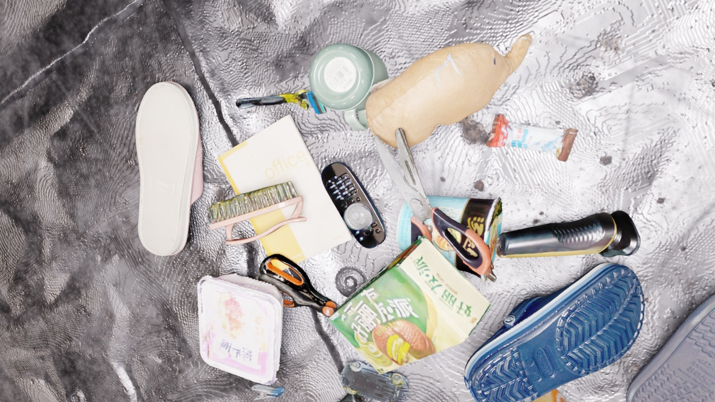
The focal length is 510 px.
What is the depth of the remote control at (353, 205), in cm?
74.2
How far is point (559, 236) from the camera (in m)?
0.607
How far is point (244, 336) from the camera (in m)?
0.769
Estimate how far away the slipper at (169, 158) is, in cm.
80.6
